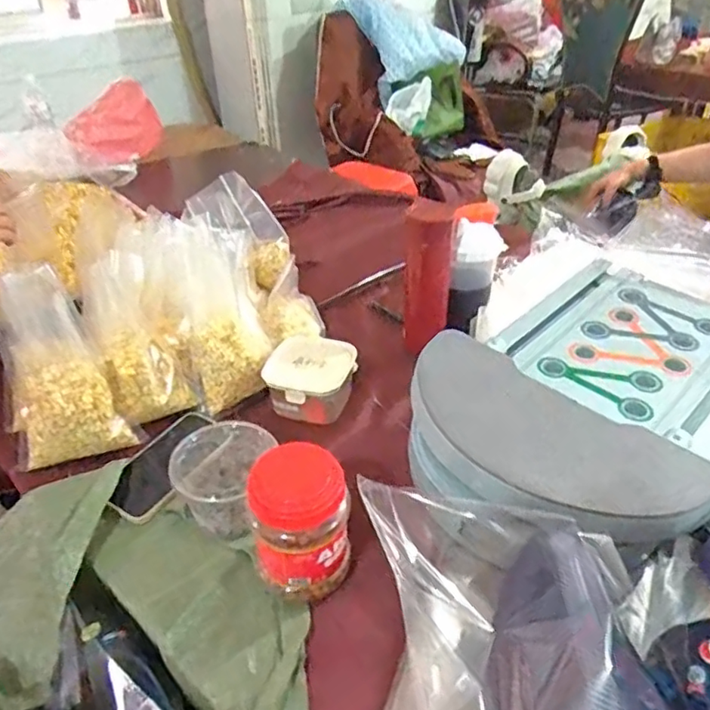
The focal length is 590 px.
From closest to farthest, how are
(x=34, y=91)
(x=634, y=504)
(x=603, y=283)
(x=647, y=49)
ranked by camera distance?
(x=634, y=504)
(x=603, y=283)
(x=34, y=91)
(x=647, y=49)

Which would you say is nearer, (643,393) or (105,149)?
(643,393)

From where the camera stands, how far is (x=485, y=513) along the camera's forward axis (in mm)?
550

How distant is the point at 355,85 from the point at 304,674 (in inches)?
73.77

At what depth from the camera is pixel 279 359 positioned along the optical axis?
76.4 cm

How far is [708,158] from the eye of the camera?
1.297 metres

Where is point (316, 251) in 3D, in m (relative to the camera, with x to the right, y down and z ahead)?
(-0.072, -0.195, 1.116)

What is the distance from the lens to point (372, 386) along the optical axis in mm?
830

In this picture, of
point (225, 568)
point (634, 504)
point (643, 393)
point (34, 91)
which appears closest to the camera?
point (634, 504)

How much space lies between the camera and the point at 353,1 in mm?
2000

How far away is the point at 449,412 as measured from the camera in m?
0.634

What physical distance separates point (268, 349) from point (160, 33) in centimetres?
198.2

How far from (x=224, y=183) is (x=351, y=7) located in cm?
135.6

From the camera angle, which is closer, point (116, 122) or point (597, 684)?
point (597, 684)

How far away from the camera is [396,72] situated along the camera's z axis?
1937 millimetres

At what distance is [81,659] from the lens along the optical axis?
0.586 metres

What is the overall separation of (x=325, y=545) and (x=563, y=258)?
70.8 cm

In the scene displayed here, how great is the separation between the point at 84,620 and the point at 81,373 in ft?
0.865

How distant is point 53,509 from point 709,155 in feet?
4.621

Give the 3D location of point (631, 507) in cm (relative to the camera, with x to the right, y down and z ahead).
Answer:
(24.0, 13.3, 51.7)

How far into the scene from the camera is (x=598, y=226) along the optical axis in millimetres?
1339

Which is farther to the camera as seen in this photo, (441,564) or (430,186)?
(430,186)

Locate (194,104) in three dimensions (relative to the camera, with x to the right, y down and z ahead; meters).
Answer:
(-0.694, -1.083, 2.570)
